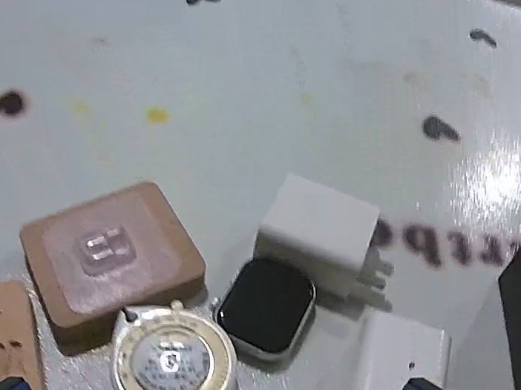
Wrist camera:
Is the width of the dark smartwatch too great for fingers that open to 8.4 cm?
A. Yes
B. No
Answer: B. No
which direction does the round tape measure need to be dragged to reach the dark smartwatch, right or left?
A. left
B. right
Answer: B. right
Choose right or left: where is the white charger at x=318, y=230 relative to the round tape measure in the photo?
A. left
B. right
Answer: B. right
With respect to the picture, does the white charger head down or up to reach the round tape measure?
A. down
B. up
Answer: A. down
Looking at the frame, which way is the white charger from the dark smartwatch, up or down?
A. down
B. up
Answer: B. up
